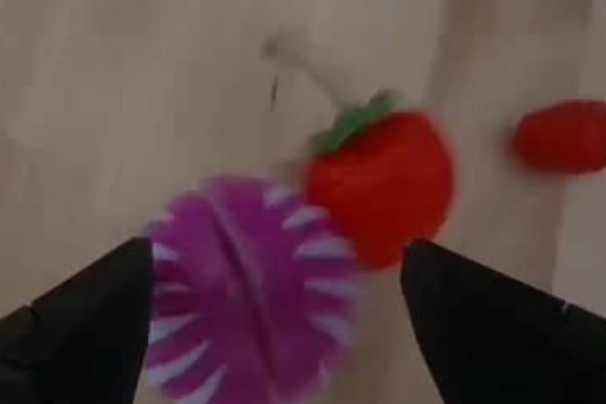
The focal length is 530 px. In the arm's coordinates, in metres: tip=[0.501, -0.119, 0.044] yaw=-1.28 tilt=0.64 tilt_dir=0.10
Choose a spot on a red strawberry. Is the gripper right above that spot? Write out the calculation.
Red strawberry: pixel (569, 137)
Going straight down, the gripper lands at: (275, 269)
Offset right in the picture ≈ 0.091 m
Offset up in the picture ≈ 0.040 m
Picture right, in the arm's axes = (cos(yaw), sin(yaw)) = (cos(-1.28), sin(-1.28)) = (0.287, -0.958)
Picture up, in the arm's axes = (-sin(yaw), cos(yaw)) = (0.958, 0.287)
Move = offset right × picture right + offset up × picture up = 0.091 × (0.287, -0.958) + 0.040 × (0.958, 0.287) = (0.064, -0.076) m
New position = tip + move = (0.501, -0.119) + (0.064, -0.076) = (0.565, -0.195) m
Distance to move = √(0.064² + (-0.076)²) = 0.099 m
Lined up (within 0.02 m)? 0.099 ≥ 0.02, so no
